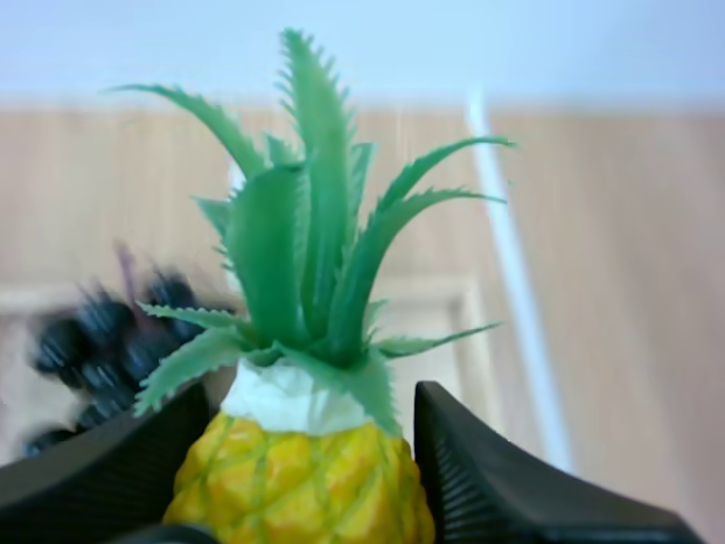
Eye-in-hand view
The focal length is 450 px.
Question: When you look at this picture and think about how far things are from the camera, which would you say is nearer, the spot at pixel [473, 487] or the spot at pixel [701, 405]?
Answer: The spot at pixel [473, 487].

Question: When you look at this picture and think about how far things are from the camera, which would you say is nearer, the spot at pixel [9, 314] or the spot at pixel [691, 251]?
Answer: The spot at pixel [9, 314].

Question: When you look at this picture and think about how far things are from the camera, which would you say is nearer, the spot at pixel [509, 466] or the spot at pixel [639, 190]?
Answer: The spot at pixel [509, 466].

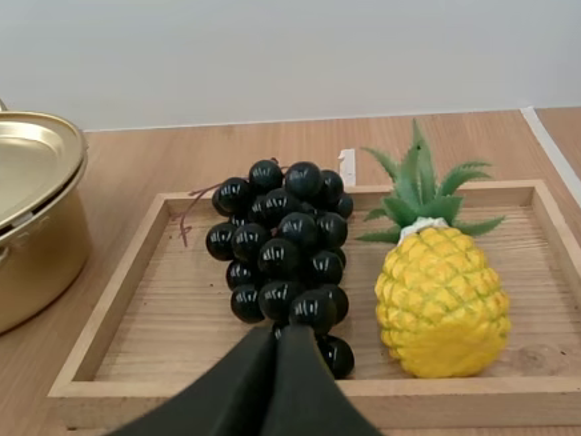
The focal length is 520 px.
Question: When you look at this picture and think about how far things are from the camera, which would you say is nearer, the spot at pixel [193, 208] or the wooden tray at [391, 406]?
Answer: The wooden tray at [391, 406].

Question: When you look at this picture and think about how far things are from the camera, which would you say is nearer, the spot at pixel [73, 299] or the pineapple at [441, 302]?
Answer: The pineapple at [441, 302].

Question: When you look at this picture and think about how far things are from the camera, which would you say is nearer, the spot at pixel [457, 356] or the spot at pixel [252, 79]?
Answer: The spot at pixel [457, 356].

